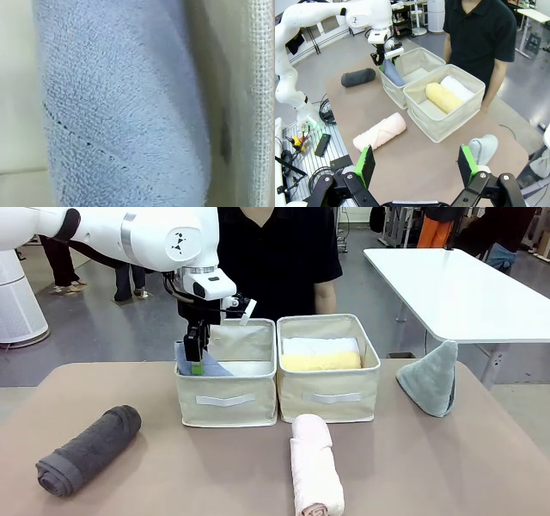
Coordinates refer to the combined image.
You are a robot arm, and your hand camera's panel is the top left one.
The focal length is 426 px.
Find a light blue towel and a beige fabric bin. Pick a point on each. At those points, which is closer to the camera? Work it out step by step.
Light blue towel: at (111, 93), depth ≈ 15.0 cm
Beige fabric bin: at (247, 46), depth ≈ 12.6 cm
Depths: 12.6 < 15.0
Answer: beige fabric bin
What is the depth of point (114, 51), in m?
0.156
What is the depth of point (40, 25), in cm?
16.8
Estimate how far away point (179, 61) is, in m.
0.168
